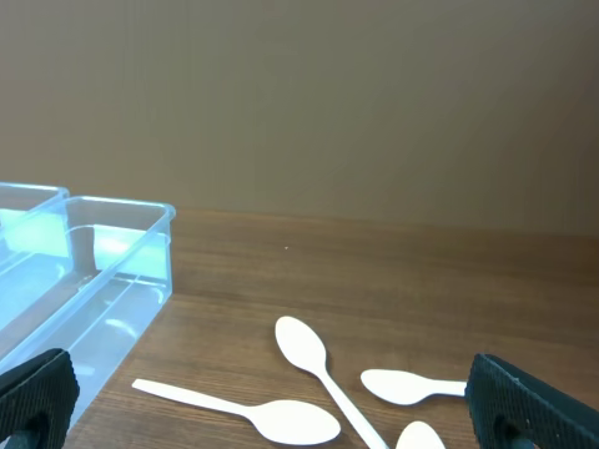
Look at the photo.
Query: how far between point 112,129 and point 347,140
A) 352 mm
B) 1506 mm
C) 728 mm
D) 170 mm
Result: A
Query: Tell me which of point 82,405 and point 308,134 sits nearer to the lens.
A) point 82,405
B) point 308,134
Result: A
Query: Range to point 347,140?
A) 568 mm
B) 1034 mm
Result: A
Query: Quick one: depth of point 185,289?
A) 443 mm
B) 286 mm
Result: A
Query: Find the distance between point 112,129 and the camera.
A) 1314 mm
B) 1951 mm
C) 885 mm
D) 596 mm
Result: D
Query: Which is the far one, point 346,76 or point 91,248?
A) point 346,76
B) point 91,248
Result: A
